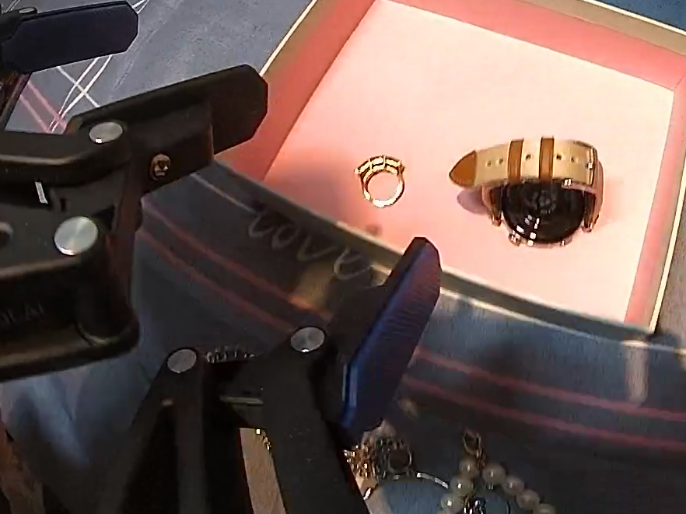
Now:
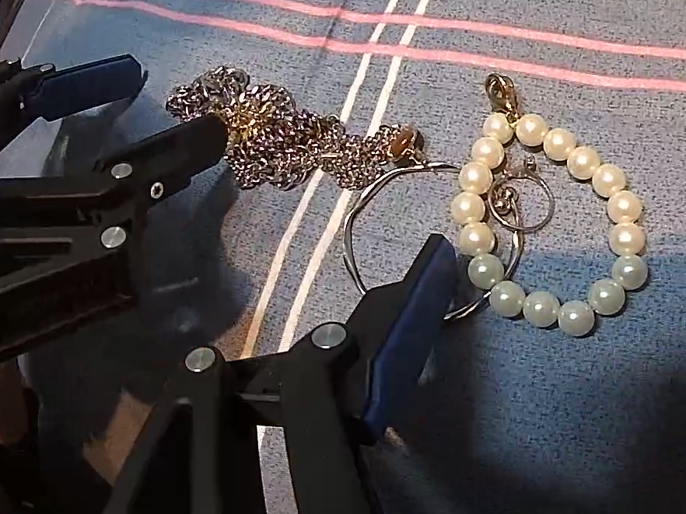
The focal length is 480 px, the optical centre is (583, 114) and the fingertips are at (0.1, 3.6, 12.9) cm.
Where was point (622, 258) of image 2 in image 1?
out of view
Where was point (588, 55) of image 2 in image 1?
[548, 403]
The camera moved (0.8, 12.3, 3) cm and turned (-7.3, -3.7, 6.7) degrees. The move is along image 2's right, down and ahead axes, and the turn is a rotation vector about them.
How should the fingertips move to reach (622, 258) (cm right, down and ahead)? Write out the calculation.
In image 1: out of view, so can't triangulate
Depth by eye ≈ 13.0 cm
Right of the camera = (x − centre x) × depth ÷ focal length = (622 − 583) × 13.0 ÷ 480 = 1.1 cm
Down from the camera = (y − centre y) × depth ÷ focal length = (258 − 114) × 13.0 ÷ 480 = 3.9 cm
Offset = (right, down, depth) − fingertips = (1.1, 3.9, 13.0) − (0.1, 3.6, 12.9) = (1.0, 0.3, 0.1) cm
Between the fingers? yes
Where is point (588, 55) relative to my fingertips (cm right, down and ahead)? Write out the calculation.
In image 1: (548, 403)
Lens distortion: too large to triangulate
Depth by eye ≈ 16.6 cm
Right of the camera = (x − centre x) × depth ÷ focal length = (588 − 583) × 16.6 ÷ 480 = 0.2 cm
Down from the camera = (y − centre y) × depth ÷ focal length = (55 − 114) × 16.6 ÷ 480 = -2.0 cm
Offset = (right, down, depth) − fingertips = (0.2, -2.0, 16.6) − (0.1, 3.6, 12.9) = (0.1, -5.6, 3.7) cm
Between the fingers? no
